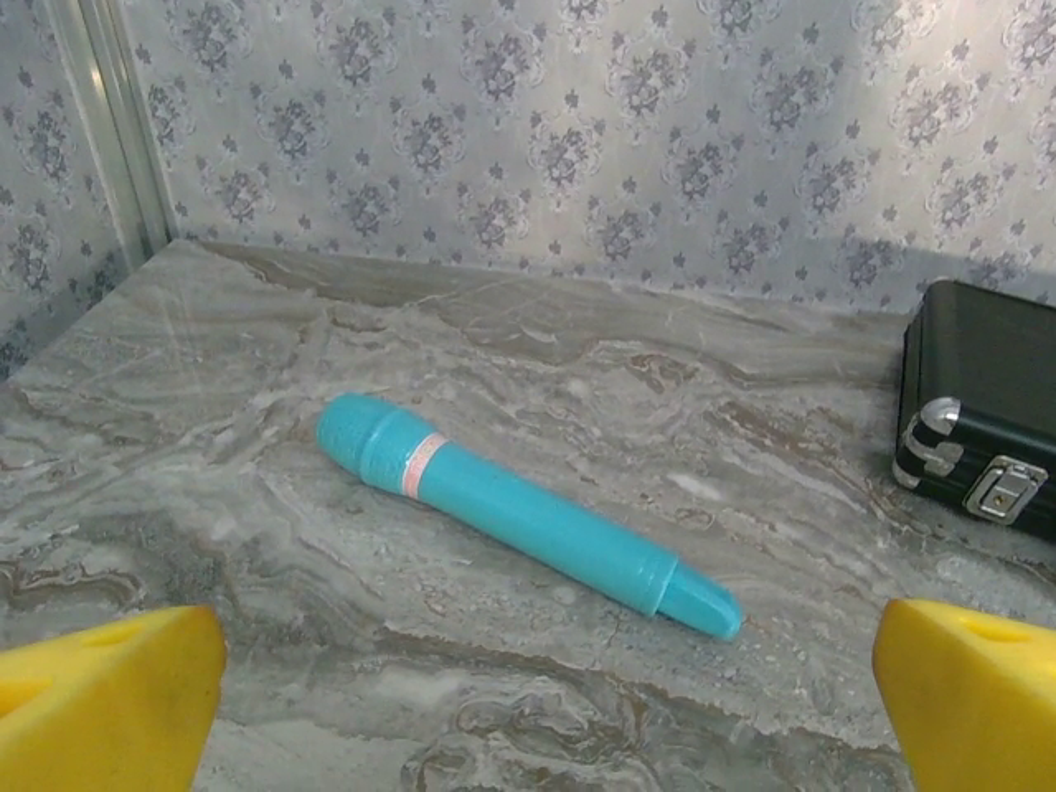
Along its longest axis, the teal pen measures 23.5 centimeters.
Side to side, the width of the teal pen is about 3.2 centimeters.
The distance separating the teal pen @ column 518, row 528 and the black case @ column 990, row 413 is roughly 27.0 centimeters.
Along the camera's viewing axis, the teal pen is 31.7 centimeters out.
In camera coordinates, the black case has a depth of 35.6 centimeters.
